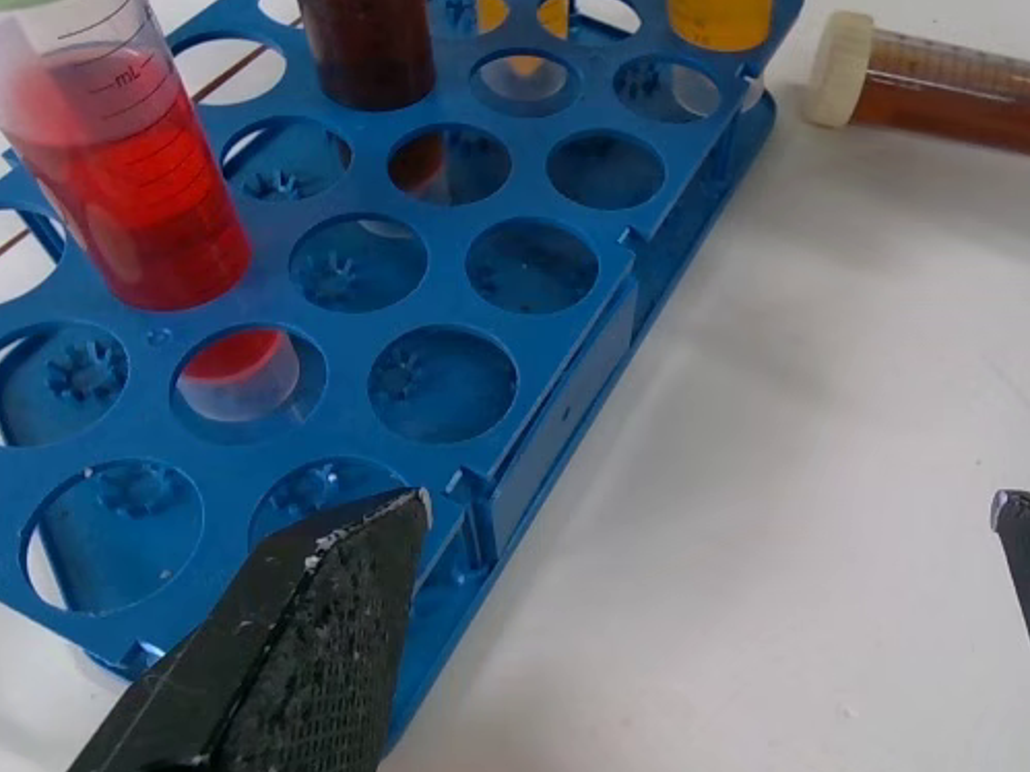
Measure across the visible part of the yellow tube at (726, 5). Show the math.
Actual span ≈ 2.7 cm
Opposite edges: (669, 5), (770, 5)
Span in pixels = 770 − 669 = 101 px
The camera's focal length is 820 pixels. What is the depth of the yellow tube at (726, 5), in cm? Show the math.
Depth = focal length × actual span ÷ span in pixels = 820 × 2.7 ÷ 101 = 21.9 cm
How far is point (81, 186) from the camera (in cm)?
13.2
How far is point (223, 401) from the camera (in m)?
0.180
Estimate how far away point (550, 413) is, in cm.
16.3
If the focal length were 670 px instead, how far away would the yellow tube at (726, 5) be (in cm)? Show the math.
Depth = focal length × actual span ÷ span in pixels = 670 × 2.7 ÷ 101 = 17.9 cm
